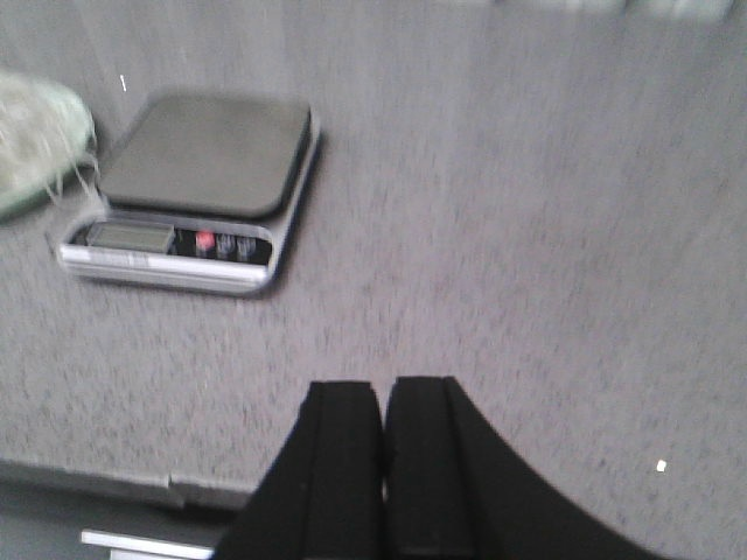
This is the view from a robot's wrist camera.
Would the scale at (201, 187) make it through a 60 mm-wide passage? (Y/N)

N

